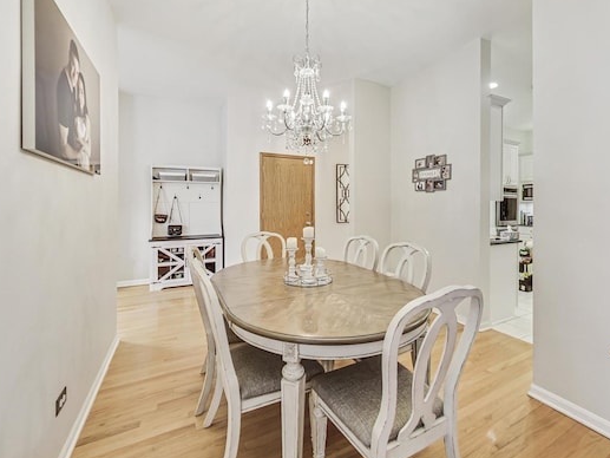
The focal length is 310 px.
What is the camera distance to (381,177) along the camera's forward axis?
162 inches

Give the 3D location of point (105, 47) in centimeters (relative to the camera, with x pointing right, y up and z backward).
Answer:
(-155, 142, -249)

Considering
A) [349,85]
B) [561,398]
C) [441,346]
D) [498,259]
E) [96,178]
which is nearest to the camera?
[561,398]

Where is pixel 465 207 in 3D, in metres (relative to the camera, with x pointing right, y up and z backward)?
(1.67, 0.23, -3.10)

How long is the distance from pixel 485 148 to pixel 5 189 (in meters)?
3.42

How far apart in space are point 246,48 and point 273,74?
65 cm

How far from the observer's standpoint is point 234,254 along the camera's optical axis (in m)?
4.78

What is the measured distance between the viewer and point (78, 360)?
1831 millimetres

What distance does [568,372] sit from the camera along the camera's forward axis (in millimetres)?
1805

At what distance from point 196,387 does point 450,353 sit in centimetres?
181

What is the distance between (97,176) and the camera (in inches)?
88.9

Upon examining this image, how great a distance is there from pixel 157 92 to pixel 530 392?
5572 mm

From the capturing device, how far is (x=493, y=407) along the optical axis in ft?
6.14

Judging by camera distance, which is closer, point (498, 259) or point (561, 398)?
point (561, 398)

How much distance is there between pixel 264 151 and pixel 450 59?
8.87 feet

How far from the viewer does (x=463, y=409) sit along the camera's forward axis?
1866 millimetres

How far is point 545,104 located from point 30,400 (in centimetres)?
305

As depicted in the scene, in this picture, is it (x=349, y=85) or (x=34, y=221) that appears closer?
(x=34, y=221)

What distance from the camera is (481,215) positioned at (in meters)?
2.96

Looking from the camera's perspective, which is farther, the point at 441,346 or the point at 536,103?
the point at 441,346

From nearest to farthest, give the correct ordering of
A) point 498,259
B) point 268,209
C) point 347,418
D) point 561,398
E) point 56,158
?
1. point 347,418
2. point 56,158
3. point 561,398
4. point 498,259
5. point 268,209

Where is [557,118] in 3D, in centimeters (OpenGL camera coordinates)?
(157, 69, -182)

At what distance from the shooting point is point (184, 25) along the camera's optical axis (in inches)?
113
